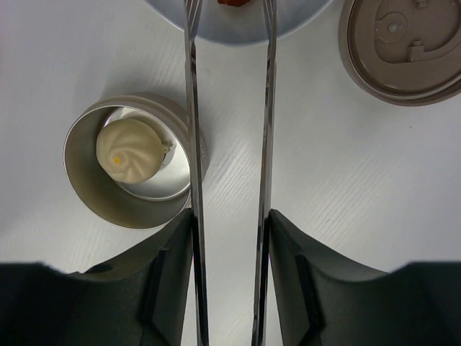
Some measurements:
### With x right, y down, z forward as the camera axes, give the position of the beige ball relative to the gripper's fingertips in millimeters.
(-84, -41, 85)

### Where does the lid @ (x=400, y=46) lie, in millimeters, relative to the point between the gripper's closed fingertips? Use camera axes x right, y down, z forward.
(131, -119, 66)

